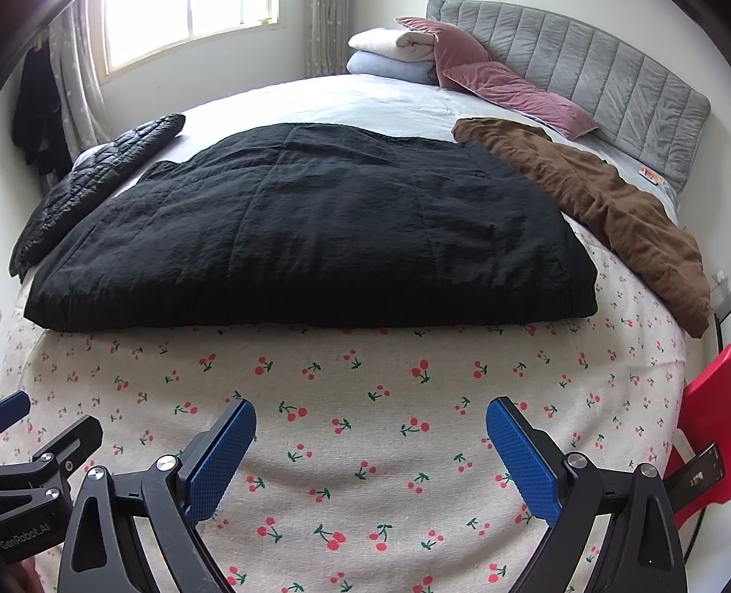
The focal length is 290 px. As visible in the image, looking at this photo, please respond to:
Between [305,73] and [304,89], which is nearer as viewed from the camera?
[304,89]

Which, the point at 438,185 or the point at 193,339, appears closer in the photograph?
the point at 193,339

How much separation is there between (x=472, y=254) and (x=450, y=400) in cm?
11.9

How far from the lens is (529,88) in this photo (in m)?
0.904

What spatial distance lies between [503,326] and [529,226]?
108 millimetres

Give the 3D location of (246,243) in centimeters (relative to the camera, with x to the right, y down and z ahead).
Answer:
(-9.1, -4.2, 21.0)

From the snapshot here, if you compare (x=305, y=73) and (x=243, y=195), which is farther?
(x=305, y=73)

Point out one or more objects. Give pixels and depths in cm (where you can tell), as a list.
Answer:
- red chair (713,421)
- sheet (371,379): 19.8 cm
- brown garment (599,203): 33.3 cm
- grey headboard (590,80)

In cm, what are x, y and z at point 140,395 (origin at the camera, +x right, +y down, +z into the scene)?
(-18.2, 7.5, 17.4)

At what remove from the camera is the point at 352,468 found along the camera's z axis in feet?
0.508

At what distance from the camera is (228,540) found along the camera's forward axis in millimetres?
114

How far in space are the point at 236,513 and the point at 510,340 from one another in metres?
0.238

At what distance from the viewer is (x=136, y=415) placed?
0.535ft

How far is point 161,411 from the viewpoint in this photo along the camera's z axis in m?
0.169

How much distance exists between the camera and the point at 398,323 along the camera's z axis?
8.71 inches

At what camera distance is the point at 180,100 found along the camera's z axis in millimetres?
1449

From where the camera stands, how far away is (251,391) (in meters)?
0.188

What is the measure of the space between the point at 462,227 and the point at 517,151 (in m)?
0.334
